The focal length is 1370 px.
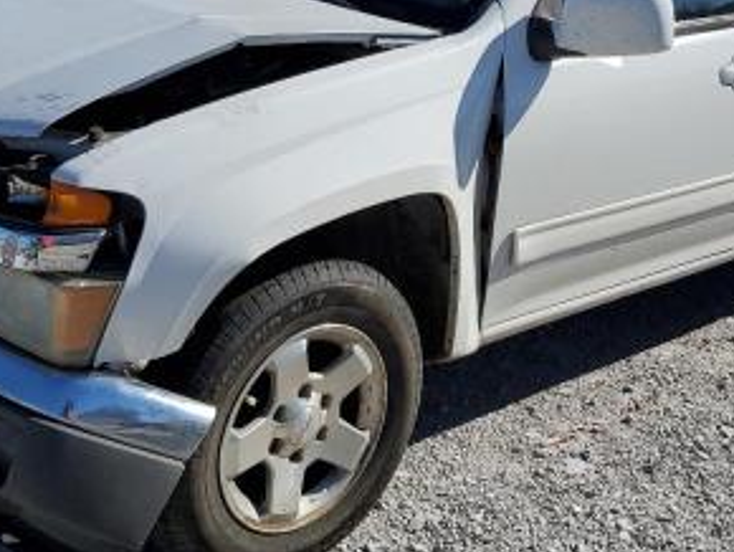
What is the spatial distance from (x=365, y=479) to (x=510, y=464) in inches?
28.3

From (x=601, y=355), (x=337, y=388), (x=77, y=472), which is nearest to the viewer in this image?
(x=77, y=472)

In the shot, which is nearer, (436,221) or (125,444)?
(125,444)

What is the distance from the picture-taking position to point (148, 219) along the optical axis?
282cm

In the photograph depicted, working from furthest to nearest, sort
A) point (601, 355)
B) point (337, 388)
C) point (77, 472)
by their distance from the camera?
point (601, 355) → point (337, 388) → point (77, 472)

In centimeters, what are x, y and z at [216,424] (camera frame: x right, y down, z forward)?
(-33, 32, 306)

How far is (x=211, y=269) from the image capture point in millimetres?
2892

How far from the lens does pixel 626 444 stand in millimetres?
4242

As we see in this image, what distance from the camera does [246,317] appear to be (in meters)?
3.02

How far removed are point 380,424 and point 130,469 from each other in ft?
2.64

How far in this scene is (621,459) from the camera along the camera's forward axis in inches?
163

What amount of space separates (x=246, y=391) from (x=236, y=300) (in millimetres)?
217

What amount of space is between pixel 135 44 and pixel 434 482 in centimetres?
154

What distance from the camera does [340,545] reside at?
3.60 metres

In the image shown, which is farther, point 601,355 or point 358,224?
point 601,355

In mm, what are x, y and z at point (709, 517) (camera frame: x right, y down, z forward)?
(951, 666, 3858)

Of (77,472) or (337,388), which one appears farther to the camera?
(337,388)

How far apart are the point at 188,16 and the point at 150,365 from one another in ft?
3.01

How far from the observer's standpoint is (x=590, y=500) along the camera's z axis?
3.91 m

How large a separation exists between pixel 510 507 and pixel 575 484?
0.26 m

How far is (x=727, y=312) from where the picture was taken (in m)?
5.41

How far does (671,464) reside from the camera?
4.14 m

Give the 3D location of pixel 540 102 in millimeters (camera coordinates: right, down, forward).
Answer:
(461, -461, 3615)
